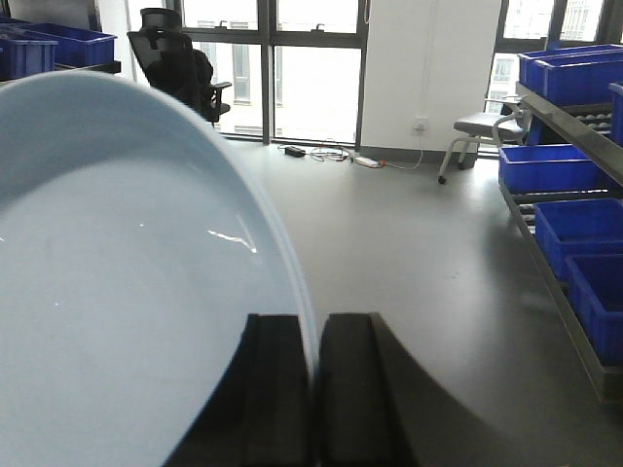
**Question:** what depth is the spot at pixel <536, 333> at
A. 704.4 cm
B. 1378.1 cm
C. 184.1 cm
D. 360.1 cm
**Answer:** C

**Question:** Work out how far the pale bluish-white plate at pixel <128, 293> is from the spot at pixel <403, 418>.
A. 21.0 cm
B. 39.8 cm
C. 11.1 cm
D. 75.5 cm
**Answer:** C

**Question:** Quick one: depth of the spot at pixel <289, 377>?
A. 18.8 cm
B. 4.2 cm
C. 8.9 cm
D. 2.0 cm
**Answer:** C

**Question:** Would the spot at pixel <594, 282> be more than 300 cm from the camera in this shot?
A. No
B. Yes
**Answer:** A

